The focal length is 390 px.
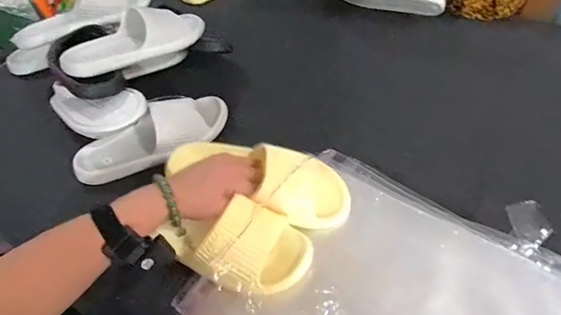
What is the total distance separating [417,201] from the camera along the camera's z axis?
543mm

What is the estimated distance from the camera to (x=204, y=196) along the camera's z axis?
1.503 feet

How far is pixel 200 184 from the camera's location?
1.517 ft

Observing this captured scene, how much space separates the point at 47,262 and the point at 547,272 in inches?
21.07

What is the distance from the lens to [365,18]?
0.912 meters

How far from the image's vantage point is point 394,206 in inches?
21.17

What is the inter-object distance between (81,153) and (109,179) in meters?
0.066

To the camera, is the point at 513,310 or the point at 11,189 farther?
the point at 11,189

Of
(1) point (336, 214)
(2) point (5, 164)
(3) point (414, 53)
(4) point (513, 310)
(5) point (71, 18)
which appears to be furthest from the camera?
(2) point (5, 164)

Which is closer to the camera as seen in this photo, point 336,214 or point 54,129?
point 336,214

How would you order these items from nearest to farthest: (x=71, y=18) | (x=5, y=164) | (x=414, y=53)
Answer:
1. (x=71, y=18)
2. (x=414, y=53)
3. (x=5, y=164)

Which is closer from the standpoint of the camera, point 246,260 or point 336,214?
point 246,260

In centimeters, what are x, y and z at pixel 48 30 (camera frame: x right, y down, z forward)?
(-46.4, -25.5, 77.9)

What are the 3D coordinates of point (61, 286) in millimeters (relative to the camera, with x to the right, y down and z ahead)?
(-214, 126, 380)

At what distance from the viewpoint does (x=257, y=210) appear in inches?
18.69

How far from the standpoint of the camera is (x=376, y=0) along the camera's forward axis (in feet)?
2.840

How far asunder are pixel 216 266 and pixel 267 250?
0.207ft

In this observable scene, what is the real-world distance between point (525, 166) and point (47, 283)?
0.882 meters

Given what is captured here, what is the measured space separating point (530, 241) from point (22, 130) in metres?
1.161

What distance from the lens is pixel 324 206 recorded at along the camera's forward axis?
519mm

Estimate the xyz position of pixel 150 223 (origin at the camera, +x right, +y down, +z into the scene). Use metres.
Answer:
(-0.147, 0.075, 0.441)

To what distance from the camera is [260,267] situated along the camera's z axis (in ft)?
1.493

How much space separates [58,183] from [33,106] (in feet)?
0.893
